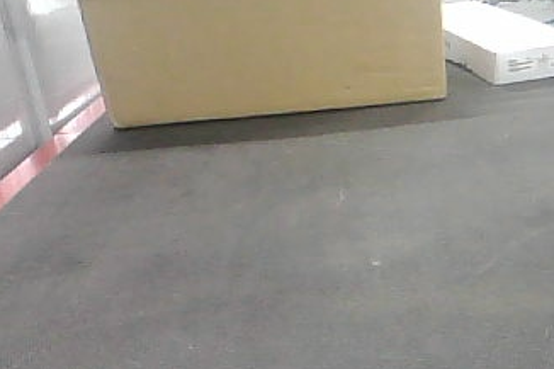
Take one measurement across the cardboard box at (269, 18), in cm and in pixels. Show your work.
Real size ~ 45.0 cm
Endpoints: (87, 29), (438, 8)
Size in the image = sqrt((438 - 87)**2 + (29 - 8)**2) = 352 px
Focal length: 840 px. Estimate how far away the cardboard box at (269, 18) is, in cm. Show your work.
Depth = focal length * real size / size in the image = 840 * 45.0 / 352 = 107.4 cm
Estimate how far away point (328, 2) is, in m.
1.069
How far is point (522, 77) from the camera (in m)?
1.178
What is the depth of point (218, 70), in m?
1.105
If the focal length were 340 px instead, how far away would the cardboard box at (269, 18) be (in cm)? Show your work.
Depth = focal length * real size / size in the image = 340 * 45.0 / 352 = 43.5 cm
